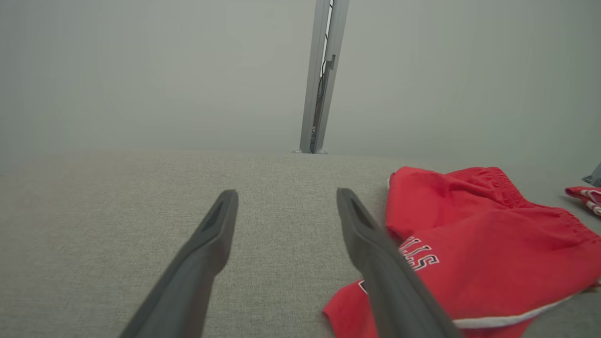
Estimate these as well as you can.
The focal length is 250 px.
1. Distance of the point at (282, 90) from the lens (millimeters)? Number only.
655
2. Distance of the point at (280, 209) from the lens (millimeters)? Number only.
281
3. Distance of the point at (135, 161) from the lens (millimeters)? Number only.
356
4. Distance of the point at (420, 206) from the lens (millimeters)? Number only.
252
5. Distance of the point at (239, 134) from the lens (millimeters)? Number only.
700
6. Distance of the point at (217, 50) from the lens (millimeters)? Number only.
596
